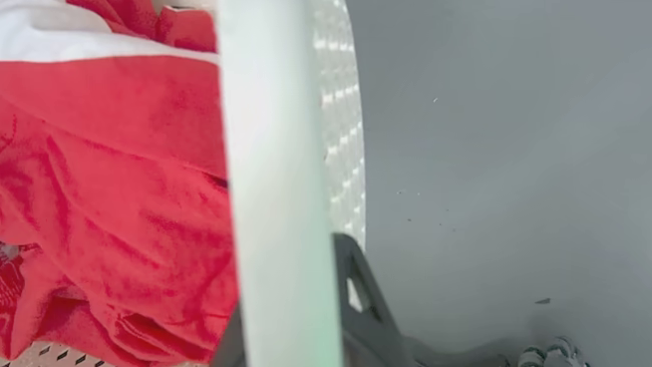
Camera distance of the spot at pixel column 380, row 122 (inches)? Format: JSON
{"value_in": 11.0}
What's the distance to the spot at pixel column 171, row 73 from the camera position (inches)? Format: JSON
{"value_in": 8.2}
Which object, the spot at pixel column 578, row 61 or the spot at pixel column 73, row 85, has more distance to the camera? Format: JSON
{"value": "spot at pixel column 578, row 61"}
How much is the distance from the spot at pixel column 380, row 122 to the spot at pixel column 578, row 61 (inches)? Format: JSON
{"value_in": 3.9}
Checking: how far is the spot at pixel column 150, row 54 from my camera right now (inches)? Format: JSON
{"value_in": 8.1}
